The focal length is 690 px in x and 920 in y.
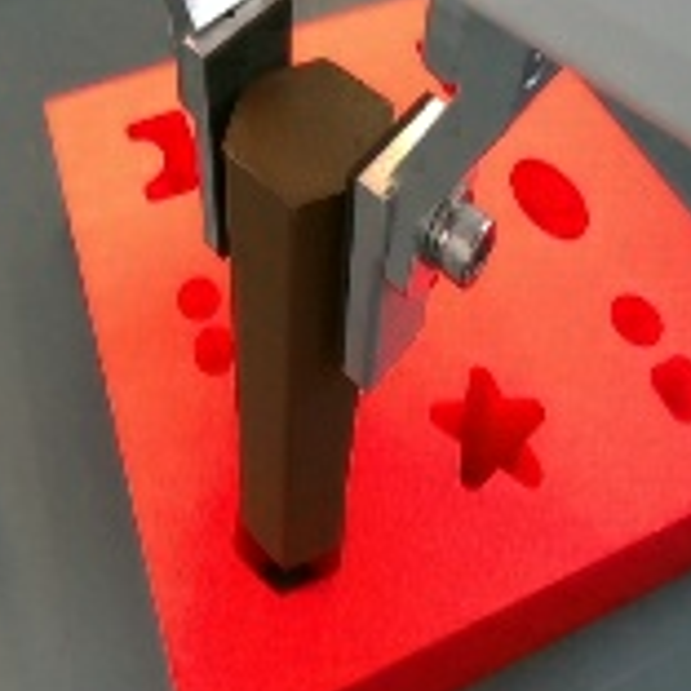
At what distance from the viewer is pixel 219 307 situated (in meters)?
0.248

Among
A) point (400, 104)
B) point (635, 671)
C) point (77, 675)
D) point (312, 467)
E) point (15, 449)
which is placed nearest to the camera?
point (312, 467)

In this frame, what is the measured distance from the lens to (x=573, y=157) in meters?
0.303

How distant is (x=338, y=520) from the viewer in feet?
0.629

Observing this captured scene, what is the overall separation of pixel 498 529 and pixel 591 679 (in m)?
0.067

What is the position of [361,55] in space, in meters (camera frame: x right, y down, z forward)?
(0.006, -0.100, 0.331)

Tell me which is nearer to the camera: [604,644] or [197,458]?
[197,458]

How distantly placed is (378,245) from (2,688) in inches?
7.38

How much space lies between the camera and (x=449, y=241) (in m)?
0.116

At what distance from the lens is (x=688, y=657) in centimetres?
25.0

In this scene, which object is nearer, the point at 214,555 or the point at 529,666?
the point at 214,555

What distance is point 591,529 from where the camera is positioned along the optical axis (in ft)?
0.706

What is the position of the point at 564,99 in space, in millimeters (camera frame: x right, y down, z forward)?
(95, -80, 322)

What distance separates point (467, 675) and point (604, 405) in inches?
3.21

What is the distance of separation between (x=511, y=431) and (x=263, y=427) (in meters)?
0.113

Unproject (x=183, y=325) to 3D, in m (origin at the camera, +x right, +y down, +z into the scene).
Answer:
(-0.058, -0.005, 0.243)

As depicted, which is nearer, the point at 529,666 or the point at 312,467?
the point at 312,467

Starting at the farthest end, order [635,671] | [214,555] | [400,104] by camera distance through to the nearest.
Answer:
[400,104], [635,671], [214,555]

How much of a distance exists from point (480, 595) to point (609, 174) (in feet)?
0.523

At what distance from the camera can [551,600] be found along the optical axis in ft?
0.707

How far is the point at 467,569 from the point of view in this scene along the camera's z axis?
0.672ft

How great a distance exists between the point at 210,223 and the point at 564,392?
0.465 feet

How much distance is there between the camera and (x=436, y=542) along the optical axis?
0.683 ft
